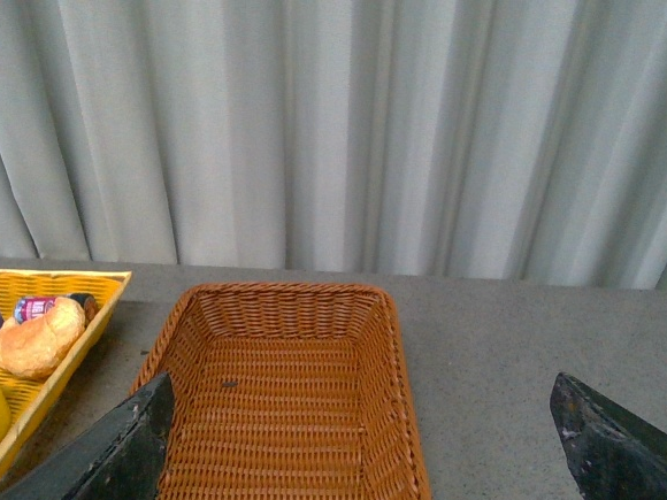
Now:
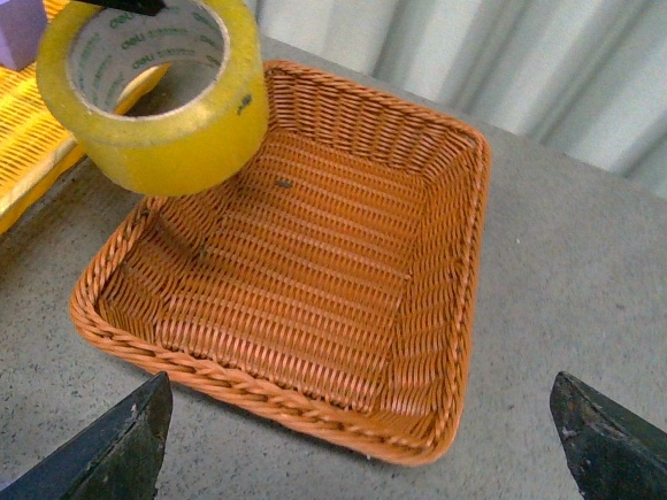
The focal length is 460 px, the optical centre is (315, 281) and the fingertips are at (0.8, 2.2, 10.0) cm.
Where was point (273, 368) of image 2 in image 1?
out of view
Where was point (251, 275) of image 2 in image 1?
[218, 478]
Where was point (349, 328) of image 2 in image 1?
[321, 497]
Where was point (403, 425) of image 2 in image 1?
out of view
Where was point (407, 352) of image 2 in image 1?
out of view
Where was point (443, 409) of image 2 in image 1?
out of view
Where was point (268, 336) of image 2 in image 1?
out of view
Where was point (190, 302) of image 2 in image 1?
out of view
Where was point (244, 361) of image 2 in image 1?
out of view
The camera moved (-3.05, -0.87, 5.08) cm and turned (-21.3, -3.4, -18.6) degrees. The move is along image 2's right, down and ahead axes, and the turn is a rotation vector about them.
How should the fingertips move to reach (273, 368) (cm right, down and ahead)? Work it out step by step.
In image 1: out of view, so can't triangulate
Estimated depth ≈ 31.6 cm
Right of the camera = (x − centre x) × depth ÷ focal length = (273 − 315) × 31.6 ÷ 460 = -2.9 cm
Down from the camera = (y − centre y) × depth ÷ focal length = (368 − 281) × 31.6 ÷ 460 = 6.0 cm
From the fingertips = (right, down, depth) − fingertips = (-2.9, 6.0, 31.6) − (0.8, 2.2, 10.0) = (-3.7, 3.8, 21.6) cm
If I closed now, would that point be between the fingertips? no
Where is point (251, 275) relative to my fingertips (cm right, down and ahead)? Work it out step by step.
In image 1: (218, 478)
Lens distortion: small
With the camera's turn undone = (218, 478) rotated by (21.3, 3.4, 18.6) degrees = (225, 265)
Parallax in x = 225 − 251 = -26 px
Pixels from centre = 225 − 315 = -90 px
Depth = (focal length × move right − pixels from centre × move ahead) ÷ parallax = (460 × (-3.05) − (-90) × 5.08) ÷ (-26) = (-1403 − (-457.2)) ÷ (-26) = -945.8 ÷ (-26) = 36.4 cm
Right of the camera = (x − centre x) × depth ÷ focal length = (251 − 315) × 36.4 ÷ 460 = -5.1 cm
Down from the camera = (y − centre y) × depth ÷ focal length = (275 − 281) × 36.4 ÷ 460 = -0.5 cm
From the fingertips = (right, down, depth) − fingertips = (-5.1, -0.5, 36.4) − (0.8, 2.2, 10.0) = (-5.9, -2.7, 26.4) cm
If I closed now, would that point be between the fingertips? no
